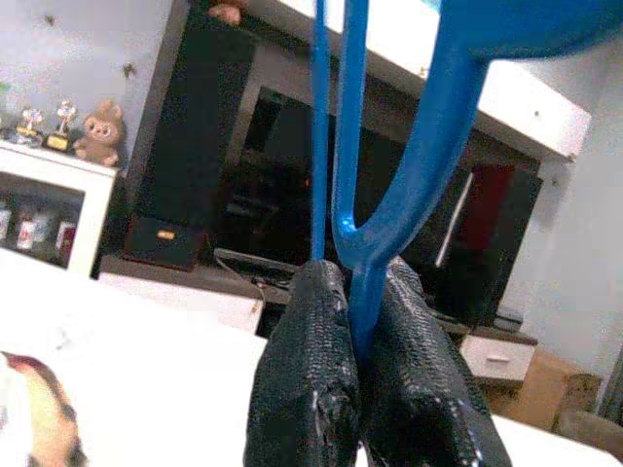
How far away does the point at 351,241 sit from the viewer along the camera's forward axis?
0.072 m

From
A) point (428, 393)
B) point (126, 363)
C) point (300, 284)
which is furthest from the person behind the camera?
point (126, 363)

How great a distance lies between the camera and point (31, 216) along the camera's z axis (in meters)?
1.133

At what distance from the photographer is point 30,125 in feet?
4.342

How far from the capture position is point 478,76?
0.062m

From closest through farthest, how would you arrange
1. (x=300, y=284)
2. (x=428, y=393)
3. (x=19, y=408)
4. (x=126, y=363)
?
1. (x=428, y=393)
2. (x=300, y=284)
3. (x=19, y=408)
4. (x=126, y=363)

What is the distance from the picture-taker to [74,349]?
0.490 m

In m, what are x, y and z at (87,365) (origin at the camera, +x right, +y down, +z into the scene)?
(-0.262, 0.161, 0.465)

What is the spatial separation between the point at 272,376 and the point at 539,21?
70 millimetres

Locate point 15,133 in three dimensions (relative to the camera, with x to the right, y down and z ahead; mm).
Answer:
(-835, -271, 1124)

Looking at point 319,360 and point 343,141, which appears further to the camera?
point 343,141

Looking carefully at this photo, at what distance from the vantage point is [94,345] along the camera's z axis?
0.517 m

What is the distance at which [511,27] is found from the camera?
0.061m

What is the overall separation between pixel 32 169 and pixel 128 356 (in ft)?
2.846

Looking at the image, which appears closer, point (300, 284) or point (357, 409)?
point (357, 409)

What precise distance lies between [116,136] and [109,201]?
0.322 m

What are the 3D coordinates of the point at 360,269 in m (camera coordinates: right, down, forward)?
(0.009, 0.007, 0.068)

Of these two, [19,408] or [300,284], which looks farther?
[19,408]

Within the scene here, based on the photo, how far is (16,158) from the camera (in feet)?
3.570

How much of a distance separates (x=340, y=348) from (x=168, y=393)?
0.434 meters

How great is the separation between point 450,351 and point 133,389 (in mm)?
447

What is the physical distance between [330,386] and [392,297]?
0.023 metres

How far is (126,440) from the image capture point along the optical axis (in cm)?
33.9
